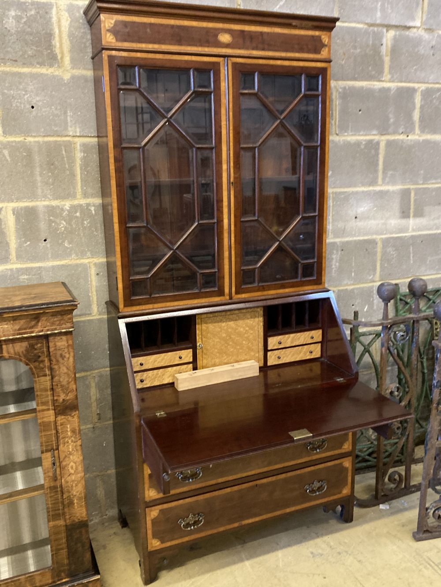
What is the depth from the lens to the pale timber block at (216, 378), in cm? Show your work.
Edges: (174, 383), (258, 367)
Physical size parallel to the image plane ≈ 32.6 cm
Apparent size = √((258 − 174)² + (383 − 367)²) = 86 px
Focal length ≈ 530 px
Distance = focal length × physical size / apparent size = 530 × 32.6 / 86 = 200.9 cm
